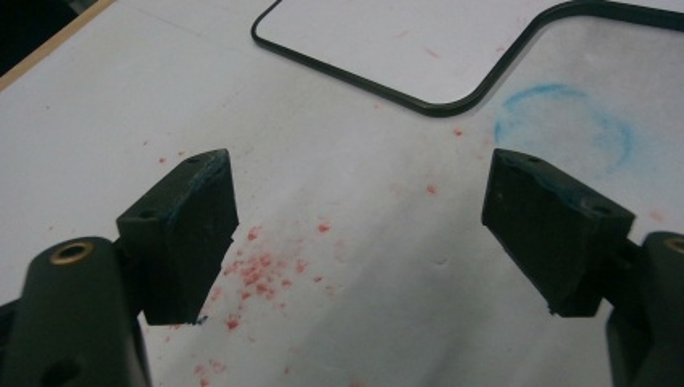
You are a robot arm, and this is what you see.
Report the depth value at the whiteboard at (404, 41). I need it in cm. 17.8 cm.
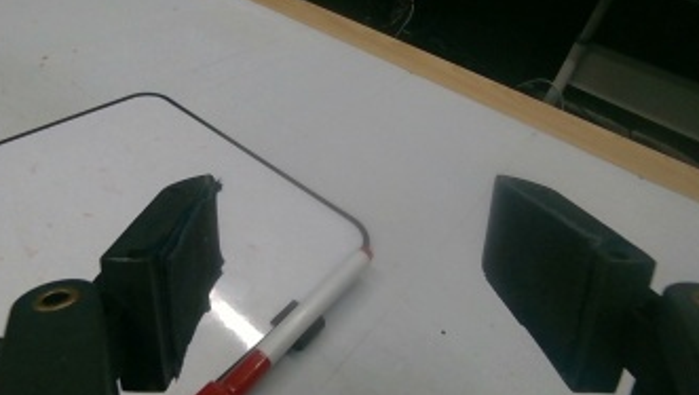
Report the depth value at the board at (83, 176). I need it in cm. 24.6 cm.
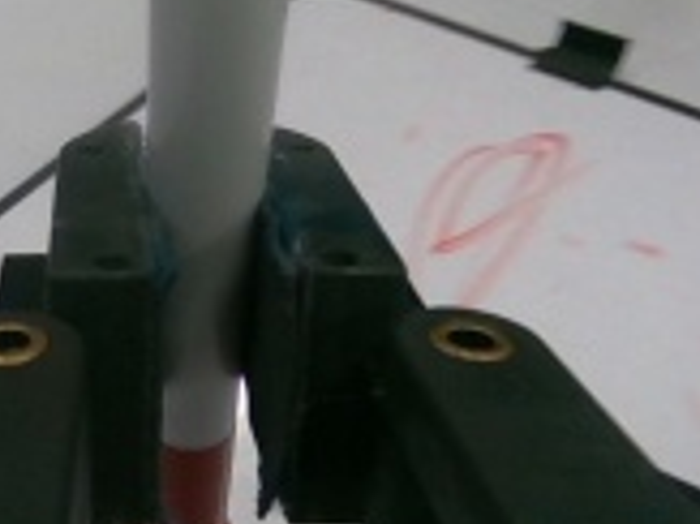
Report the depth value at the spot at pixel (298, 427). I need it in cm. 8.2 cm.
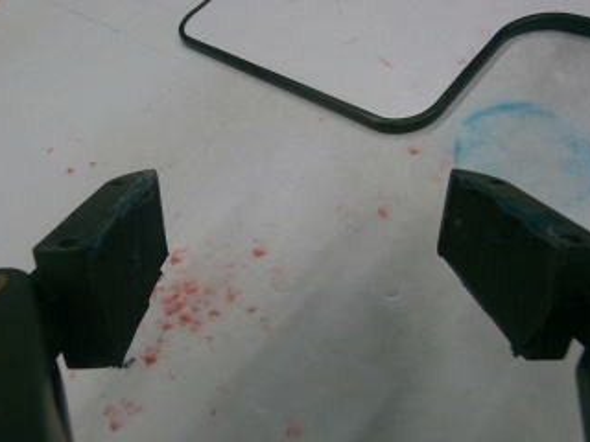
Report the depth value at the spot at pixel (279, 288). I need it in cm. 13.5 cm.
